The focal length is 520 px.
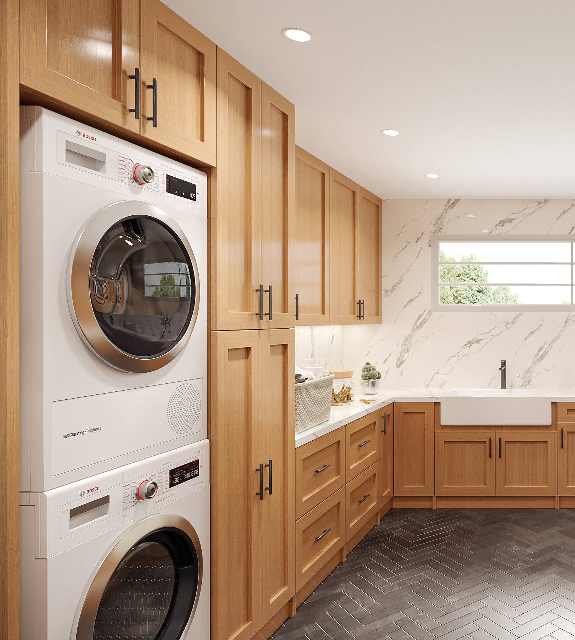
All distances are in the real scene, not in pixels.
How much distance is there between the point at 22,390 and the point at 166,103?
3.24 ft

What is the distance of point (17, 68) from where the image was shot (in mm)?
1194

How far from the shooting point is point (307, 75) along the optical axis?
2.20m

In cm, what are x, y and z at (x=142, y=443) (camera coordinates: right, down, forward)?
(-44, 38, 160)

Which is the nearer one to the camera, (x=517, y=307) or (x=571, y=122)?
(x=571, y=122)

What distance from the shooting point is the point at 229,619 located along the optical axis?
2004mm

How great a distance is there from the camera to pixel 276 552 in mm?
2344

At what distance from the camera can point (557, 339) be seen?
14.8ft

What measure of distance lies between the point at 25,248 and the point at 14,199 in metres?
0.12

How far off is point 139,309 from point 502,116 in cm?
214

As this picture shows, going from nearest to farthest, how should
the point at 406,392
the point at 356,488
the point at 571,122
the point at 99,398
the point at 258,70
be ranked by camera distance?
1. the point at 99,398
2. the point at 258,70
3. the point at 571,122
4. the point at 356,488
5. the point at 406,392

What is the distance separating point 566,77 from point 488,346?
2.73 m

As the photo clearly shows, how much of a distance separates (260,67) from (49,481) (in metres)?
1.72

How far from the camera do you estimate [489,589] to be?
2.80 metres

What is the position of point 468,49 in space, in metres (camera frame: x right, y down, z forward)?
(0.69, -1.03, 1.99)

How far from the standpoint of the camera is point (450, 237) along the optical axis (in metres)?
4.59

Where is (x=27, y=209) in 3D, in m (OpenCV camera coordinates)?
(-0.63, -0.27, 1.26)

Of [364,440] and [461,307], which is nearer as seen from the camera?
[364,440]

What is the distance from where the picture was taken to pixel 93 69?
1404 mm

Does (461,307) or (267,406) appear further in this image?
(461,307)

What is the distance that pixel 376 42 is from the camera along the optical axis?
1930 mm

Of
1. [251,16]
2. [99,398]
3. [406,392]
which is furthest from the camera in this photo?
[406,392]

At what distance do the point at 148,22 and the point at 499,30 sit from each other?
3.94ft
